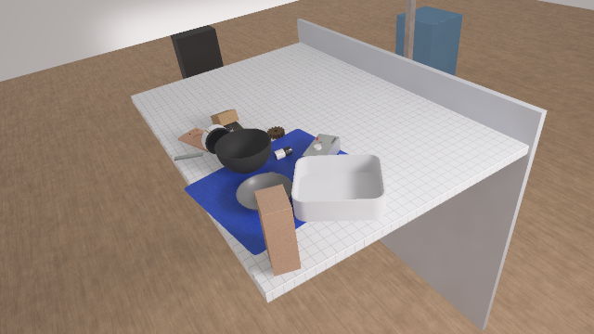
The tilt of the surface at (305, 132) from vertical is 89°.
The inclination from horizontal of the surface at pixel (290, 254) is 90°.
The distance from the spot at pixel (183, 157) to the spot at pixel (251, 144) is 215 mm.
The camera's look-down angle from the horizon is 36°.
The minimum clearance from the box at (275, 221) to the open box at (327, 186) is 72 mm.
